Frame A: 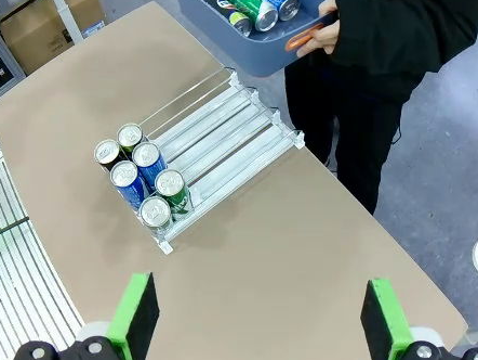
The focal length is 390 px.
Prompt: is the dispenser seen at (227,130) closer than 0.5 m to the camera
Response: No

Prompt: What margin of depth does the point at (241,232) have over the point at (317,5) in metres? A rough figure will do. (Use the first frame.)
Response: 0.12 m

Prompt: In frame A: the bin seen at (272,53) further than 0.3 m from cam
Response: Yes

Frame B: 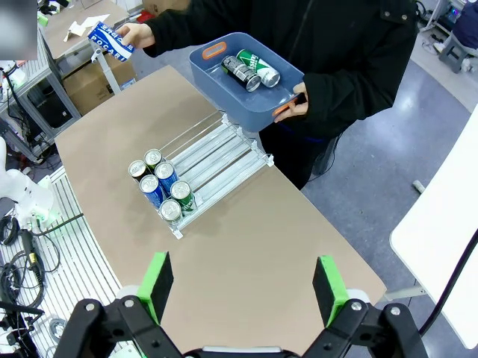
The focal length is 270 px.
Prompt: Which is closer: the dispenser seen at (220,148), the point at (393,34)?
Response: The point at (393,34)

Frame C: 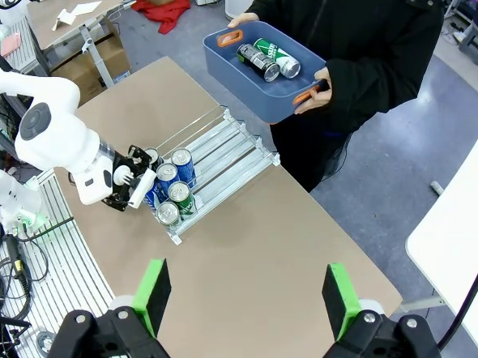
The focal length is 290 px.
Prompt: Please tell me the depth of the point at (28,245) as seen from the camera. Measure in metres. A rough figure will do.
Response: 0.87 m

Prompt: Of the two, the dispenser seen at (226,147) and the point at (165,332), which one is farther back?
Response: The dispenser seen at (226,147)

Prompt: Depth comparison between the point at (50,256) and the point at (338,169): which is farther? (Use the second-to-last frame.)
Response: The point at (338,169)

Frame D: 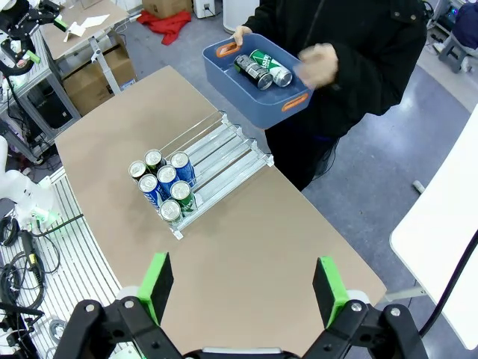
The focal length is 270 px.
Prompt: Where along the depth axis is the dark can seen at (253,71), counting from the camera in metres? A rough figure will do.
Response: 0.65 m

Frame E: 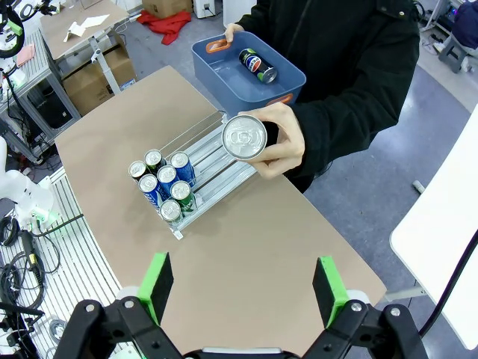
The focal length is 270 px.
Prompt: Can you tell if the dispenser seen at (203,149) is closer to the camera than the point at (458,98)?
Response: Yes

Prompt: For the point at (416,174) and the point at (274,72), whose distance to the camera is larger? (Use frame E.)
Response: The point at (416,174)

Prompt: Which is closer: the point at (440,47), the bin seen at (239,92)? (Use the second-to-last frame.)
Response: The bin seen at (239,92)

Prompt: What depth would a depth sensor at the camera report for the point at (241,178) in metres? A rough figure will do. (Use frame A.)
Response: 0.81 m

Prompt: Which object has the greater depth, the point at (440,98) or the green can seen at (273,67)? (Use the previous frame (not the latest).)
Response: The point at (440,98)

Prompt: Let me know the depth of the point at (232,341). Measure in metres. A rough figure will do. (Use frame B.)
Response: 0.63 m

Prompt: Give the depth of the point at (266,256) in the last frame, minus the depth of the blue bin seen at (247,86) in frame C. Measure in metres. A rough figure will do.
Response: 0.10 m

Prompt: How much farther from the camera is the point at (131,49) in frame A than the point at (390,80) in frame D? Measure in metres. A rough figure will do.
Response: 0.41 m

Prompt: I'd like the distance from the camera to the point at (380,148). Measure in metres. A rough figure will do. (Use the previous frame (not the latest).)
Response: 1.93 m

